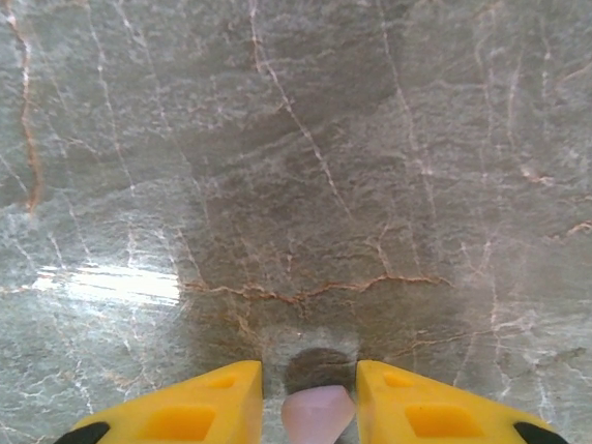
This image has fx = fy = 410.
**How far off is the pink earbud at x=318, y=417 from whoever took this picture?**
Approx. 8.9 cm.

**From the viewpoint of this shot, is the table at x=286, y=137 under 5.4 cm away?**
Nope.

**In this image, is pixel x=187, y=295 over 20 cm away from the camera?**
Nope.

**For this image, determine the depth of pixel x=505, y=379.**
Approx. 9.1 cm.

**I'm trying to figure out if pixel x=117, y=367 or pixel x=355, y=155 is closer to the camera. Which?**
Pixel x=355, y=155.

